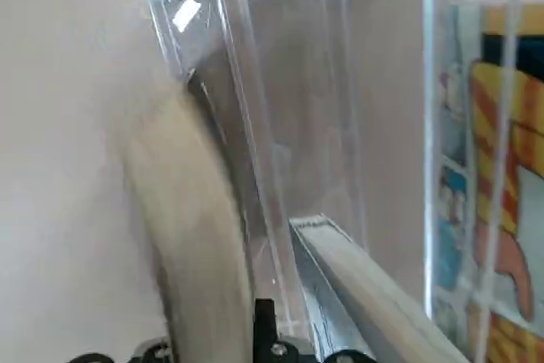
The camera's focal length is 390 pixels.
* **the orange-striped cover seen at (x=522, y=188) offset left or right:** 0.077 metres to the right
